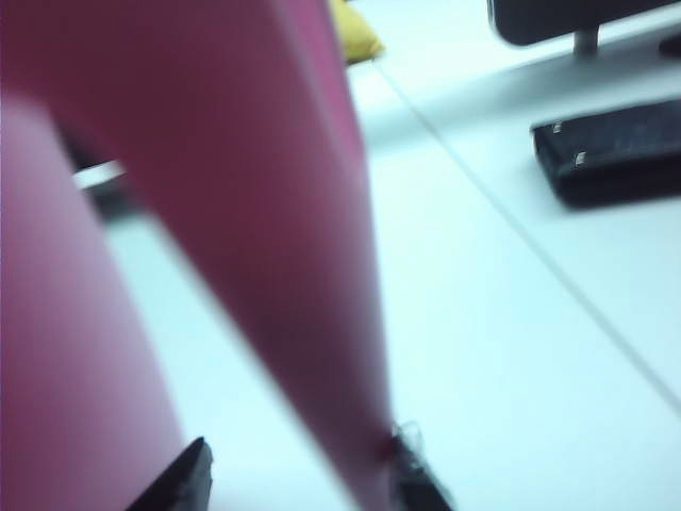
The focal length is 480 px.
| the surface at <384, 77> camera range | 60 cm |
| farther target (the surface at <546, 427>, the surface at <665, 63>) | the surface at <665, 63> |
| depth of the surface at <650, 127> | 30 cm |
| lens-to-surface at <495, 257> distance | 28 cm |
